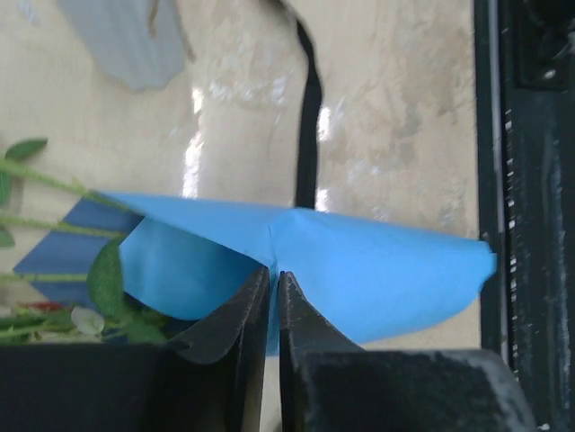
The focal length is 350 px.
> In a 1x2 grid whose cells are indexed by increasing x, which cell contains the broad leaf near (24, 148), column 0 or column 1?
Column 0
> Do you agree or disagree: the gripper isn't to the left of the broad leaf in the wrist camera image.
Agree
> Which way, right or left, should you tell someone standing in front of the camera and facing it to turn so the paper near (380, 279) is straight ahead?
Left
